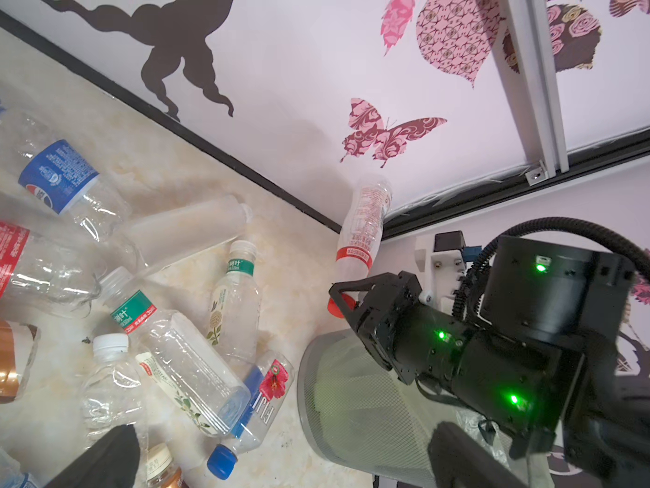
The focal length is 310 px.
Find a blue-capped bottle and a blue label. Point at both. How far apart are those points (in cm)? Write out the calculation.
Blue-capped bottle: pixel (272, 375), depth ≈ 43.2 cm
Blue label: pixel (55, 177), depth ≈ 28.6 cm
Difference in the image plane ≈ 29.2 cm
Depth difference = 43.2 − 28.6 = 14.6 cm
Total distance = √(difference in the image plane² + depth difference²) = √(29.2² + 14.6²) = 32.6 cm
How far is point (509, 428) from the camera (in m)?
0.210
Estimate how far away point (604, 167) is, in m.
0.555
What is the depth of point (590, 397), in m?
0.182
